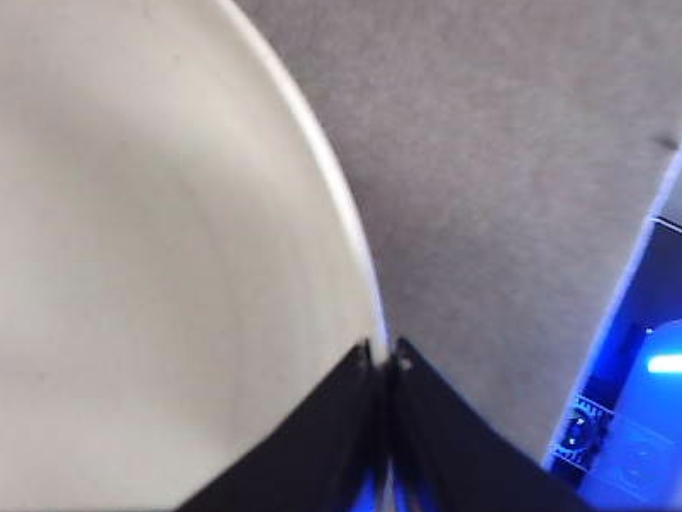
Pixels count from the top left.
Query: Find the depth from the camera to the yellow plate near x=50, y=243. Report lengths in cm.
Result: The depth of the yellow plate near x=50, y=243 is 18.1 cm.
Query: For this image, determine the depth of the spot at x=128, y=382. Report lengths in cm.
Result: The camera is separated from the spot at x=128, y=382 by 18.0 cm.
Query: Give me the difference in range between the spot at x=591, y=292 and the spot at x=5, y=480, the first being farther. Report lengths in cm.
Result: Along the optical axis, the spot at x=591, y=292 is offset behind the spot at x=5, y=480 by 7.9 cm.
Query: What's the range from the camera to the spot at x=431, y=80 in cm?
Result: The camera is separated from the spot at x=431, y=80 by 28.1 cm.
